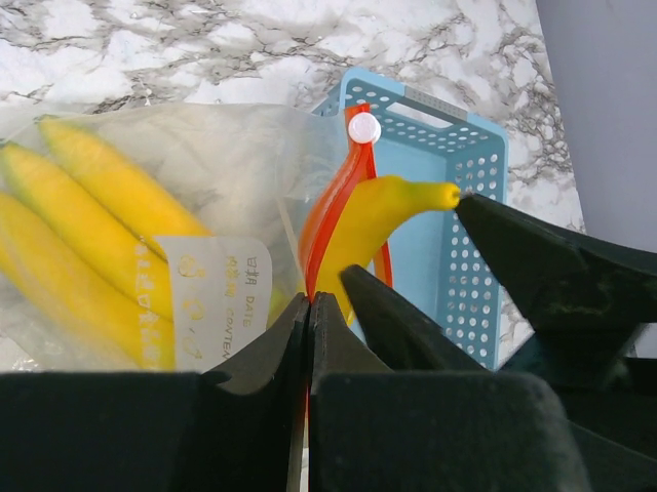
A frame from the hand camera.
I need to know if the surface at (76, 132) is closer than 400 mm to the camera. yes
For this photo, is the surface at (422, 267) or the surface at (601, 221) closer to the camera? The surface at (422, 267).
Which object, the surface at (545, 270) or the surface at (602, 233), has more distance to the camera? The surface at (602, 233) is deeper.
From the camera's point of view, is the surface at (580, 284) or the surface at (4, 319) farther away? The surface at (4, 319) is deeper.
